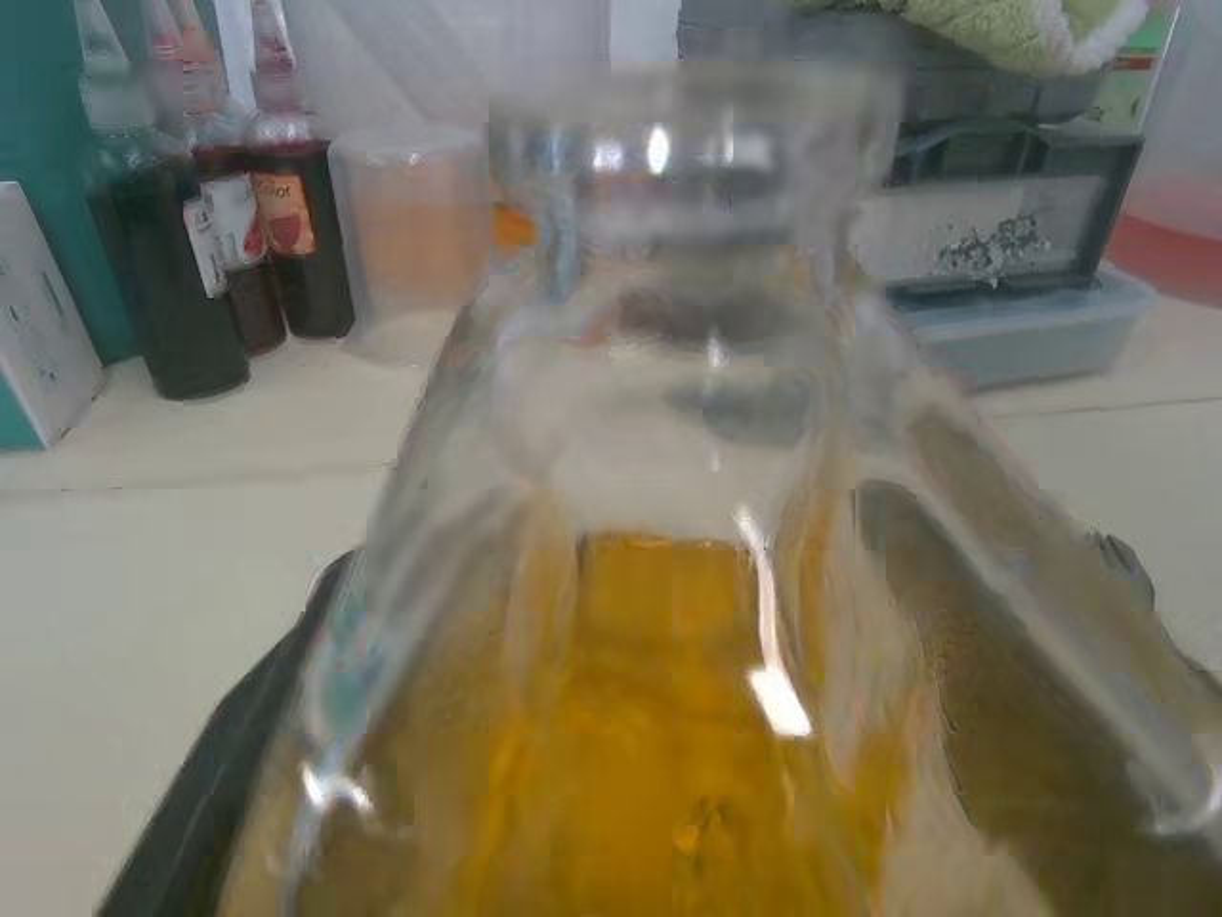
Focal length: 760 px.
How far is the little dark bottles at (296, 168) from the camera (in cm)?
30.4
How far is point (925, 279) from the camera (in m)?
0.306
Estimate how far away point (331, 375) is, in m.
0.333
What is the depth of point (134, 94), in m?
0.260
